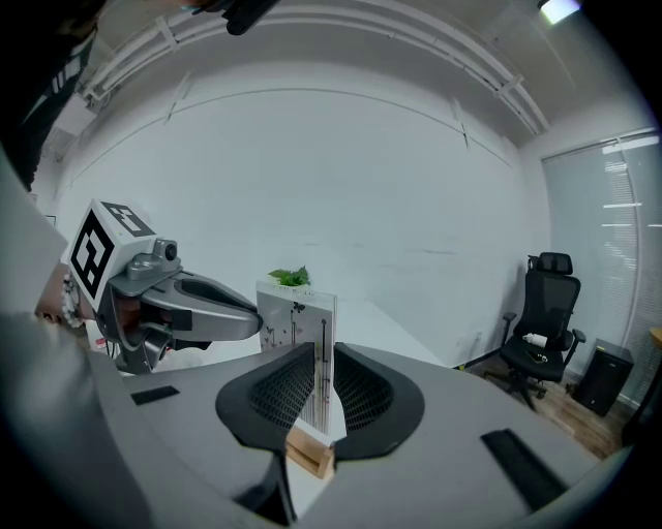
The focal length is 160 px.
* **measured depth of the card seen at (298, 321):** 4.3in
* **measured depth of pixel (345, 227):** 30.8in
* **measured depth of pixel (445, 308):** 35.0in
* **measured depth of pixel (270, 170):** 28.2in
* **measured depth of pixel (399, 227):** 31.8in
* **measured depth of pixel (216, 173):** 27.0in
